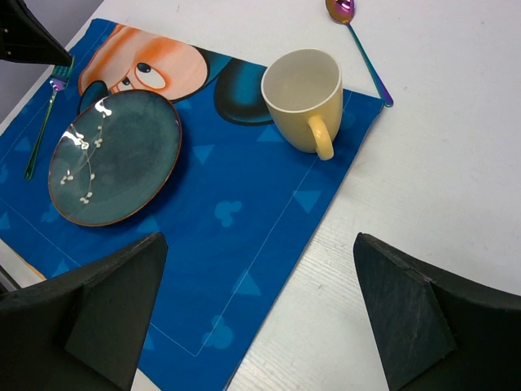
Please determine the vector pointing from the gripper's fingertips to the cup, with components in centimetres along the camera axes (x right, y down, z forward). (4.9, -14.2, 21.1)
